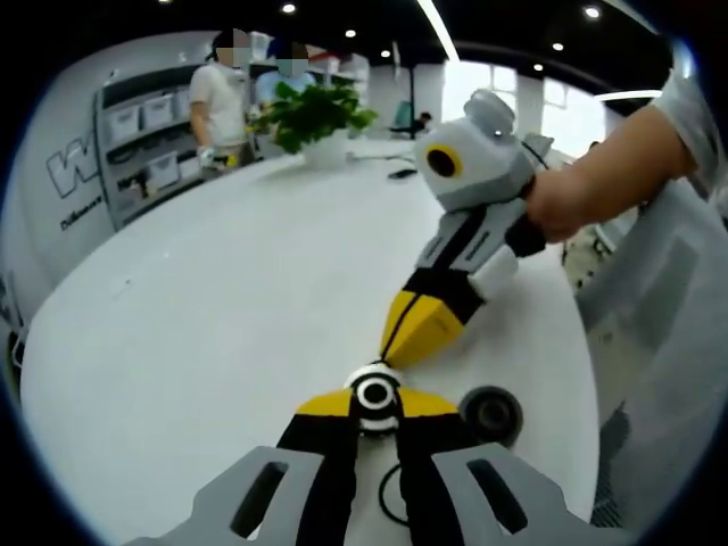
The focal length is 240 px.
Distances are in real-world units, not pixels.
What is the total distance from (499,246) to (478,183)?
5.0 centimetres

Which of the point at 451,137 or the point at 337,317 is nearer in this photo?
the point at 451,137

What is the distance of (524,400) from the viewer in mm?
124

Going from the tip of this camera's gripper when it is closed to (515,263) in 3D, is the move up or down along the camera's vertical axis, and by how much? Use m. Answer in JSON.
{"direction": "up", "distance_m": 0.068}

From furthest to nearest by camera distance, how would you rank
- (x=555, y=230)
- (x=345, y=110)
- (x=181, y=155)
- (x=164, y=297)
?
(x=181, y=155) → (x=345, y=110) → (x=164, y=297) → (x=555, y=230)

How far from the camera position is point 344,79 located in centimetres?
282.1

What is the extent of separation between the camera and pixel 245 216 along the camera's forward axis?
40.4 cm

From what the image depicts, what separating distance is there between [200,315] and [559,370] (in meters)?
0.32

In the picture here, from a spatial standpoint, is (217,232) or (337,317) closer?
(337,317)

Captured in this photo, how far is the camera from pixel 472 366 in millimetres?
152

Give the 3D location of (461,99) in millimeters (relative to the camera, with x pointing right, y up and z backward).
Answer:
(1751, 3494, -3497)

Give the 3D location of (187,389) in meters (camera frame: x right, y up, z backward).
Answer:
(-0.141, -0.084, -0.131)

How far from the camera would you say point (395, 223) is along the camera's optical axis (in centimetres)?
34.0

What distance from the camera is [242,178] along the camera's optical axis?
752 millimetres

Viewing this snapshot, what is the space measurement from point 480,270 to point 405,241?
181mm

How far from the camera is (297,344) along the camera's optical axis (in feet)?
0.57

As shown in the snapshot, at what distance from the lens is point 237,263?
270 millimetres

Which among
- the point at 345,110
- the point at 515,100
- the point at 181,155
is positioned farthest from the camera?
the point at 515,100

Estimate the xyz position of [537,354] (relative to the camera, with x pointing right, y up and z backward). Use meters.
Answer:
(0.133, -0.060, -0.153)

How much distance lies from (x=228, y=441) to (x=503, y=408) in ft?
0.55

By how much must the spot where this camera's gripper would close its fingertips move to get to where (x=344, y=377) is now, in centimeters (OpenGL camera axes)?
(-2.1, -0.6, -3.6)

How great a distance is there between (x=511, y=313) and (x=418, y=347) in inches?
4.61

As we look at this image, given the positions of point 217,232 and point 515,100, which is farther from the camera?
point 515,100

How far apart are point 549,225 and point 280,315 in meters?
0.24

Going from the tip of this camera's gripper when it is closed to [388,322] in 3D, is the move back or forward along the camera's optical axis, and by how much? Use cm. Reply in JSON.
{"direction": "forward", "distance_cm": 3.8}

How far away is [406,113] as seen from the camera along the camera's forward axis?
1596 millimetres

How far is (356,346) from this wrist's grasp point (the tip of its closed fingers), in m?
0.06
